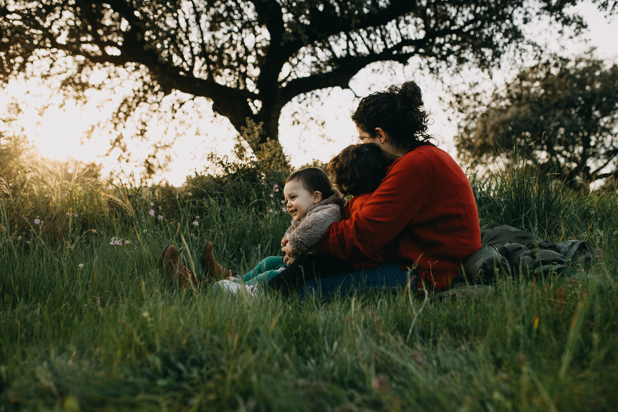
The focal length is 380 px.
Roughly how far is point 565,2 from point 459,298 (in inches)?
322

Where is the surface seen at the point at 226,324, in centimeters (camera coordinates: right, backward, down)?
(-34, -157, 49)

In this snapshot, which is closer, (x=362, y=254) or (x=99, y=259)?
(x=362, y=254)

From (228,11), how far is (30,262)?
654 centimetres

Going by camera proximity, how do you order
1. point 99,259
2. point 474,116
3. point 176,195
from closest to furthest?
1. point 99,259
2. point 176,195
3. point 474,116

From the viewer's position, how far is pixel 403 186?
239 centimetres

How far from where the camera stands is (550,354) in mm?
1393

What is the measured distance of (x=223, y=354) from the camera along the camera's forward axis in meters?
1.40

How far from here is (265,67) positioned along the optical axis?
898 centimetres

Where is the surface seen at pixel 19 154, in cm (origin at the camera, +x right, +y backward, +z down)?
(-356, -461, -63)

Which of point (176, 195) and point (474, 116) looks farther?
point (474, 116)

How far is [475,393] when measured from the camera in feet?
3.81

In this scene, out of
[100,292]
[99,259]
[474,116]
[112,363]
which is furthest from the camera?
[474,116]

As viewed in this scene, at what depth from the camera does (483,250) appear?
8.02 ft

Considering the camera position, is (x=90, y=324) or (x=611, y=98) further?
(x=611, y=98)

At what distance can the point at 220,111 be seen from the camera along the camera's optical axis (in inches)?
372

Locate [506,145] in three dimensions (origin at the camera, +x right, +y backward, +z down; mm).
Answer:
(10484, -19938, -3203)

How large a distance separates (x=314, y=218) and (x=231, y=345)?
139cm

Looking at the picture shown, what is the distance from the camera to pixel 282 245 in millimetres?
2988

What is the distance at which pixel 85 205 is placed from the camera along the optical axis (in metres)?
4.41

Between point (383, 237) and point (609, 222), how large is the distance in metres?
3.15

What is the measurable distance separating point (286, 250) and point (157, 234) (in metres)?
1.86

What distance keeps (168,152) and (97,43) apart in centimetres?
268
